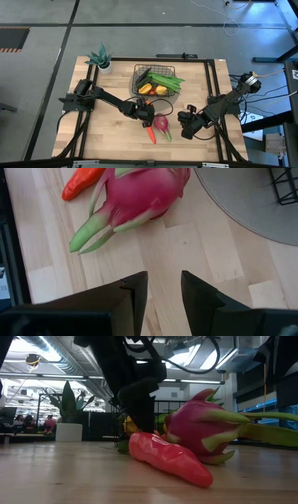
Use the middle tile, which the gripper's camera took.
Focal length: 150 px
How far ahead, along the approach direction, is the dragon fruit at pixel <140, 191> from the gripper fingers? 6.9 centimeters
Are the gripper and the dragon fruit at pixel <140, 191> aligned to within 3 centimeters? Return a boolean. false
